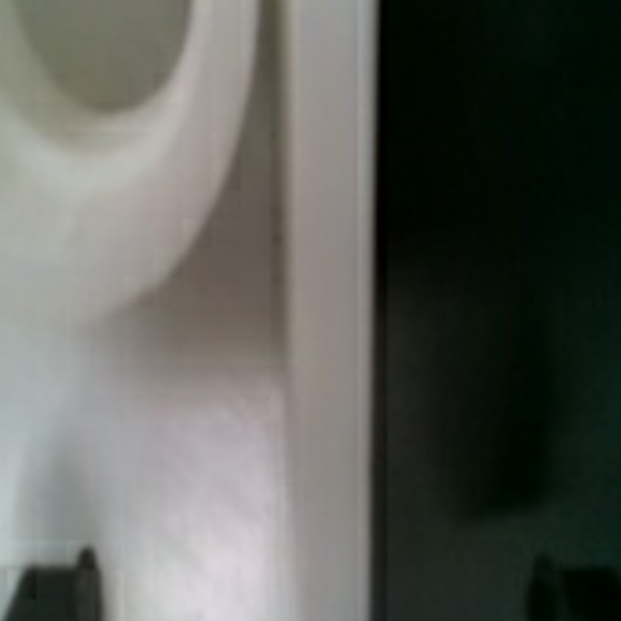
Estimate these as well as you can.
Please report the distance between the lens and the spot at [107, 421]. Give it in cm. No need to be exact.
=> Looks like 8 cm.
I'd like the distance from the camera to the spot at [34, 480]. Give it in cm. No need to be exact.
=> Depth: 8 cm.
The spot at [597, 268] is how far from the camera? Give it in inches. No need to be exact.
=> I'd estimate 4 in.
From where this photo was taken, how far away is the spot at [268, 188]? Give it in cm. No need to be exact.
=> It's about 8 cm away.
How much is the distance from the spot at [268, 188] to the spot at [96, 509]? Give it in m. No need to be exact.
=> Best guess: 0.04 m.
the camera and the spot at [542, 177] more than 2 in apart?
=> yes
